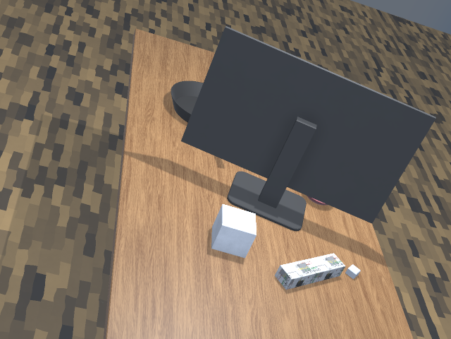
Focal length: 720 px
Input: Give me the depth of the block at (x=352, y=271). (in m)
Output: 1.85
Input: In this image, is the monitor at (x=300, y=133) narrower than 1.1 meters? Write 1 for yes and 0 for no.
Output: 1
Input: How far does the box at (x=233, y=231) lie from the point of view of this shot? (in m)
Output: 1.73
